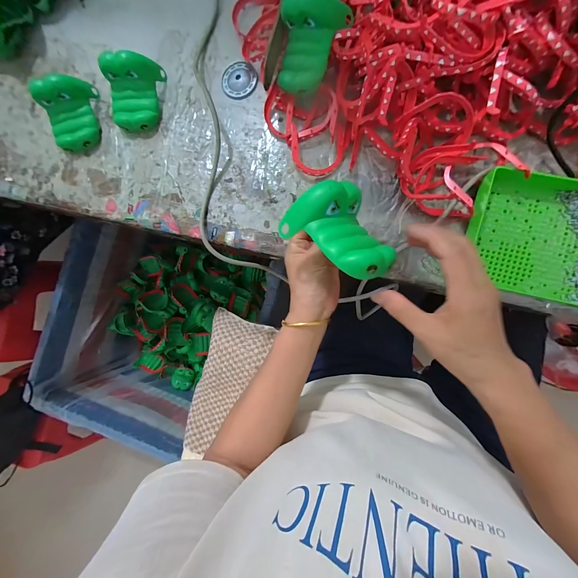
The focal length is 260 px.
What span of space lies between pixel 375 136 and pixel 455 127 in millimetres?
96

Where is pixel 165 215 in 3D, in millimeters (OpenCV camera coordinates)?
(-196, -116, 414)

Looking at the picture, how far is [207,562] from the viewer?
16.8 centimetres

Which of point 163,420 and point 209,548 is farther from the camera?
point 163,420

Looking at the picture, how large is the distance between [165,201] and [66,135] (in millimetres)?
182

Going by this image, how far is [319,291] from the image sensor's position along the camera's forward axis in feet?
0.974

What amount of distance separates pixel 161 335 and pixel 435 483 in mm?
892

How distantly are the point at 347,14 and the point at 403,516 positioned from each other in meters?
0.503

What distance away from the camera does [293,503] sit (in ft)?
0.653

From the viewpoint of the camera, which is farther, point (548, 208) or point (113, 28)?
point (113, 28)

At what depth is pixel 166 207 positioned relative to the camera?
41.3cm

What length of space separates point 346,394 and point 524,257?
0.299 meters

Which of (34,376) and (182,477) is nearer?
(182,477)

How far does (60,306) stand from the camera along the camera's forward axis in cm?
70.7

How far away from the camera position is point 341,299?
40.9cm

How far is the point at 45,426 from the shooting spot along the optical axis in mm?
836

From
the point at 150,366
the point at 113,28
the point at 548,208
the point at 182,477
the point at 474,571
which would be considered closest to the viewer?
the point at 474,571

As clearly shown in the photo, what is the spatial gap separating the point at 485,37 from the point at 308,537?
0.514 m

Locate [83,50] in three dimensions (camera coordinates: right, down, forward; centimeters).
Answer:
(-33.8, -39.2, 42.8)

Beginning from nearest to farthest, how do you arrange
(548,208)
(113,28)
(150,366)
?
(548,208) < (113,28) < (150,366)

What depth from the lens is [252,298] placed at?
87.8cm

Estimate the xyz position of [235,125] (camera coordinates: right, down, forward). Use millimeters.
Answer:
(-84, -254, 403)

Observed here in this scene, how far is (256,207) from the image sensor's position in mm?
400
